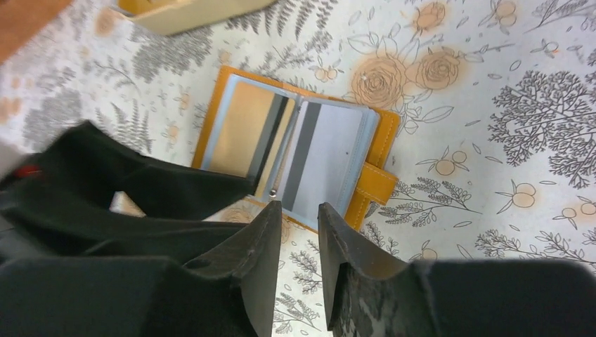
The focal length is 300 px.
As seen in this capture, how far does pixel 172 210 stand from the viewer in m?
0.222

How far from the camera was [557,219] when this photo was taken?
0.175m

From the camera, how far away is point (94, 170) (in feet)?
0.639

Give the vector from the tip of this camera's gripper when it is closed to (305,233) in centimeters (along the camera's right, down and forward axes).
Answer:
(0.4, 3.1, 9.5)

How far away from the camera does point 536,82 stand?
18.3 centimetres

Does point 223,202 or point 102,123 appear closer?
point 223,202

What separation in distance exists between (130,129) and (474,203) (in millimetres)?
352

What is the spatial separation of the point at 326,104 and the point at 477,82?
101 millimetres

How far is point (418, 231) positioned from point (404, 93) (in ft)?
0.320

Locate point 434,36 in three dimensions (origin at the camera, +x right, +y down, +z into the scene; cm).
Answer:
(9.3, -9.5, 21.0)

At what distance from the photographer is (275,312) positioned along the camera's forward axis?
253 mm

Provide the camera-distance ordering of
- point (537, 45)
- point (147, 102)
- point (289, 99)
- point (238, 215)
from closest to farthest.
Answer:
point (537, 45) < point (289, 99) < point (238, 215) < point (147, 102)

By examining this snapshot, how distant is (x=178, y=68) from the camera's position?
319 millimetres

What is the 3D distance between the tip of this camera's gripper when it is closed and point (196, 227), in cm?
5.5

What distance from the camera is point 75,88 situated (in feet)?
1.327

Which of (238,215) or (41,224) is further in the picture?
(238,215)

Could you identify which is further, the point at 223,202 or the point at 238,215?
the point at 238,215

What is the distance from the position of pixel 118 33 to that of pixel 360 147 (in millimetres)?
346

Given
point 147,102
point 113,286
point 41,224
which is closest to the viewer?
point 113,286

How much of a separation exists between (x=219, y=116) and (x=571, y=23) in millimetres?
248

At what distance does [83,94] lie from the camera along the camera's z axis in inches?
15.54

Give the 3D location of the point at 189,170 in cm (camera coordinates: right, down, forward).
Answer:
(-7.9, -0.1, 21.6)

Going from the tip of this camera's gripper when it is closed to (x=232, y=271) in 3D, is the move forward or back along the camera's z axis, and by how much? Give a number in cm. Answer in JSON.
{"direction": "back", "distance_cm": 8.2}

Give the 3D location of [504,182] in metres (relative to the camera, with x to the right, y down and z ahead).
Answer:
(0.127, 0.007, 0.187)

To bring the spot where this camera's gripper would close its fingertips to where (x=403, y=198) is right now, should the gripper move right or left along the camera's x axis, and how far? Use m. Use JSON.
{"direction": "right", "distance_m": 0.073}

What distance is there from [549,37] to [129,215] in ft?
0.845

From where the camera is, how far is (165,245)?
149 millimetres
